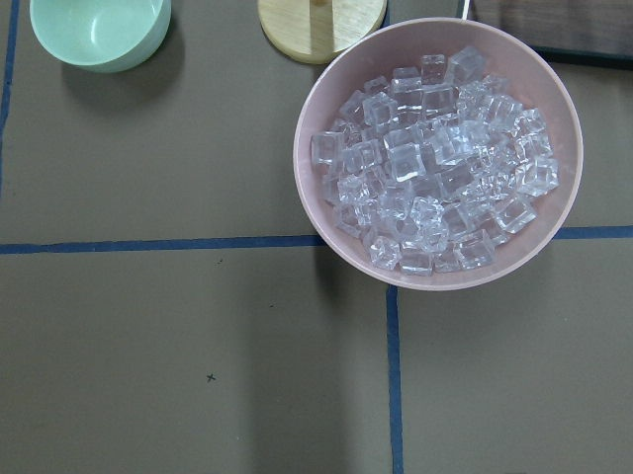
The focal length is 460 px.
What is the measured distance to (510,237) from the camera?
1.151 ft

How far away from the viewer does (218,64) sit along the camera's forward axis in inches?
18.18

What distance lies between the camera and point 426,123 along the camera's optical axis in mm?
363

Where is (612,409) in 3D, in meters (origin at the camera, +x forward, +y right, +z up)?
(0.376, 0.244, -0.144)

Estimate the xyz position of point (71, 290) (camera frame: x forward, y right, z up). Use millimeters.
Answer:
(448, -241, -54)

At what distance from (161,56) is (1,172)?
207 millimetres

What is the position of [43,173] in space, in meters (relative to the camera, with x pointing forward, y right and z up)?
(0.469, -0.282, 0.064)

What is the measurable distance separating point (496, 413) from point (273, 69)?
1.237 ft

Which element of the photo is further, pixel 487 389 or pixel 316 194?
pixel 487 389

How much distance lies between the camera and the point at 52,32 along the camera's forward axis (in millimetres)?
442

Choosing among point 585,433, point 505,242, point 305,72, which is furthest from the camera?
point 305,72

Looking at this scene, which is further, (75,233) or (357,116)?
(75,233)

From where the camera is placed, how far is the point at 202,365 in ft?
1.39

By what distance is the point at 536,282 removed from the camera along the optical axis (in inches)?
15.63

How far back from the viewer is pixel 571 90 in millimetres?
416

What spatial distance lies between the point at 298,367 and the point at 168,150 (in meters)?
0.25

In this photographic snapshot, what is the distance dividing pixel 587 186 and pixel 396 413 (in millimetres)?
261

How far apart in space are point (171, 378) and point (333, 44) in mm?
352

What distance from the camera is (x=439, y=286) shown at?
0.32 meters

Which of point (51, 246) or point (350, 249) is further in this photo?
point (51, 246)

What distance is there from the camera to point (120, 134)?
0.47m

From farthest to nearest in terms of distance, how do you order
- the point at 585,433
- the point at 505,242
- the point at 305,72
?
the point at 305,72
the point at 585,433
the point at 505,242

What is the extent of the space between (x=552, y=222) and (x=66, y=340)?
0.44 metres
